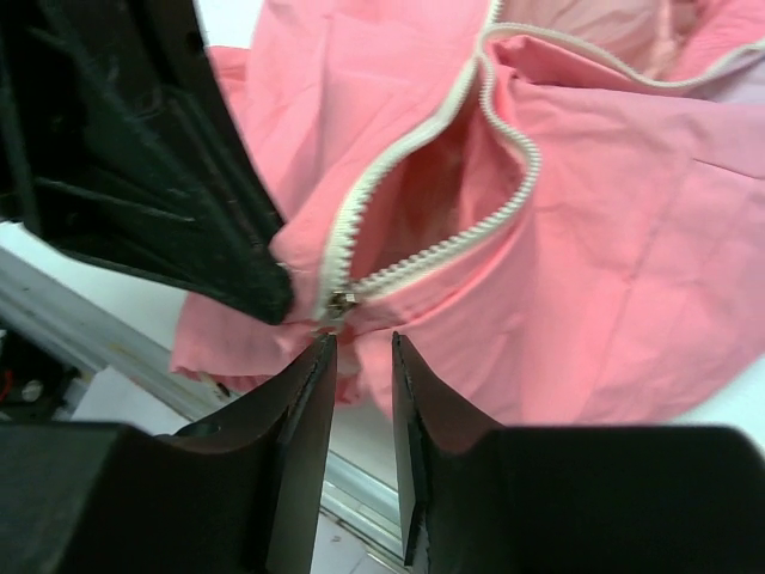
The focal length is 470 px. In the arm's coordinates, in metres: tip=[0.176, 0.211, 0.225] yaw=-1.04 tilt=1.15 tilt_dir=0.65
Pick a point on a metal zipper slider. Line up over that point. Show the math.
Metal zipper slider: at (338, 300)
Going straight down, the gripper lands at: (372, 350)
Gap right in the image ≈ -0.005 m
Gap up in the image ≈ 0.012 m
Image right, in the arm's axes = (cos(yaw), sin(yaw)) = (cos(-1.04), sin(-1.04)) = (0.506, -0.862)
Image up, in the arm's axes = (-sin(yaw), cos(yaw)) = (0.862, 0.506)
Move = gap right * image right + gap up * image up = -0.005 * (0.506, -0.862) + 0.012 * (0.862, 0.506) = (0.008, 0.010) m
Goal = tip + move = (0.176, 0.211) + (0.008, 0.010) = (0.184, 0.221) m
Length of the move = sqrt(0.008^2 + 0.010^2) = 0.013 m
Lined up before moving (within 0.02 m)? 0.013 < 0.02, so yes
